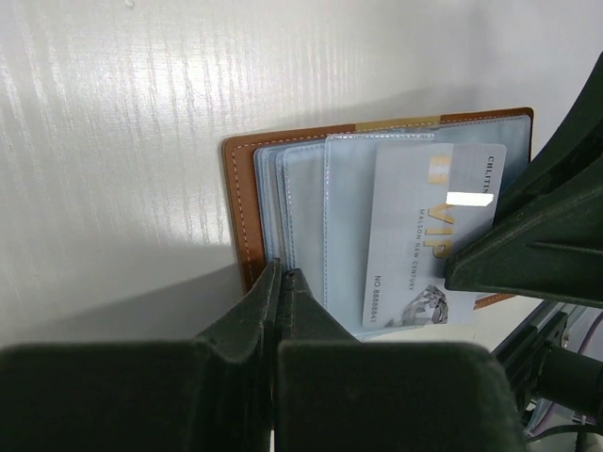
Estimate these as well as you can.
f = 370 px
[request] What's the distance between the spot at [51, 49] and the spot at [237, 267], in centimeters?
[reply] 8.9 centimeters.
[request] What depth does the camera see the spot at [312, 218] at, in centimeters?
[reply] 14.6 centimeters.
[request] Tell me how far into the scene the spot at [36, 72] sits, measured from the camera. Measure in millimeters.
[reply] 95 millimeters.
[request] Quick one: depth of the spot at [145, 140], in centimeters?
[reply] 11.5 centimeters.
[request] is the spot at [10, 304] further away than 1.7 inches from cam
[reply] Yes.
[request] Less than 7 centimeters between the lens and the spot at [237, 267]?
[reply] No.
